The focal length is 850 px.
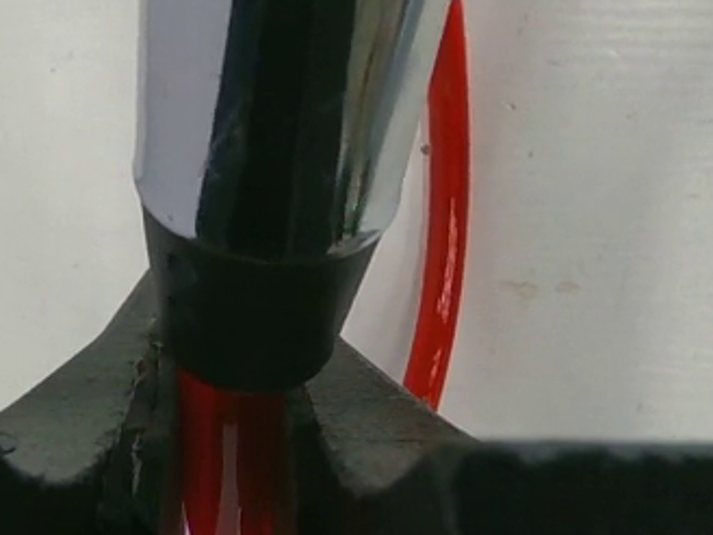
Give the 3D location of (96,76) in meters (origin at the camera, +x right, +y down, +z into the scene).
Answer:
(-0.097, -0.071, 0.306)

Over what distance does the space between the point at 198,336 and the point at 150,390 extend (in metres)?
0.014

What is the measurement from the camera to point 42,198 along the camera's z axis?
0.324 m

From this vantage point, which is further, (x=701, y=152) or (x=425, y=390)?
(x=425, y=390)

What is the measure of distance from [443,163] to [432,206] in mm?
15

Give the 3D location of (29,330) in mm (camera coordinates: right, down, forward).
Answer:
(-134, 26, 339)

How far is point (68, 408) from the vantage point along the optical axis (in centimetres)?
8.4

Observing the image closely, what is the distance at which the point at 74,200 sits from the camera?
320mm

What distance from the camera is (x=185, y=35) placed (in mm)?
57

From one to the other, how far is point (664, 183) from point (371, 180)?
0.687 ft

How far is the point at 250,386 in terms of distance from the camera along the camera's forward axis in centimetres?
8.9

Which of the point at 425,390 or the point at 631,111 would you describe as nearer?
the point at 631,111

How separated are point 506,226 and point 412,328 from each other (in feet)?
0.152

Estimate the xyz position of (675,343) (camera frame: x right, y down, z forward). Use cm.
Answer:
(9.3, 2.2, 27.1)

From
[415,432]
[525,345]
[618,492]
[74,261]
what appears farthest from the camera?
[74,261]

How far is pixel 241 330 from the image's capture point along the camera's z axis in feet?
0.267

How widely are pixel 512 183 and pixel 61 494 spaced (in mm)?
236

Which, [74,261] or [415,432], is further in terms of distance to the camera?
[74,261]

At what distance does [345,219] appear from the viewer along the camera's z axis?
7.4cm

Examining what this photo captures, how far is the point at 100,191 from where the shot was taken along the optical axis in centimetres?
31.5

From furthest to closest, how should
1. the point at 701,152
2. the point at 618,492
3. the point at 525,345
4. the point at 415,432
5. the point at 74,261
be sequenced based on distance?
the point at 74,261
the point at 525,345
the point at 701,152
the point at 415,432
the point at 618,492

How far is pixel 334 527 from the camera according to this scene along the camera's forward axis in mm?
65
